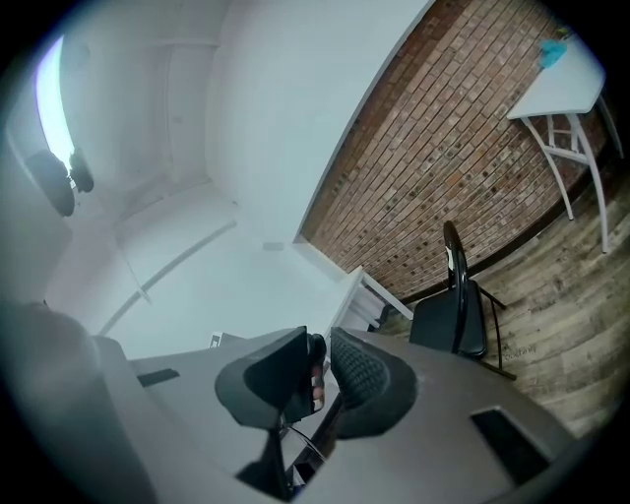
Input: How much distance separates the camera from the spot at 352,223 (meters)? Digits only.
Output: 1.248
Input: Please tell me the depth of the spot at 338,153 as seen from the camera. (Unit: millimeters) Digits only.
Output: 944
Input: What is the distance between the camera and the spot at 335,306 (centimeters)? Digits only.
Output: 103.1
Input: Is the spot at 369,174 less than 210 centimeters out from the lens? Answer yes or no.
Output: Yes
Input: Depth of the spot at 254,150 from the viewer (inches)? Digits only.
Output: 43.4
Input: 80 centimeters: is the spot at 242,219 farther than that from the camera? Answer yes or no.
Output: Yes
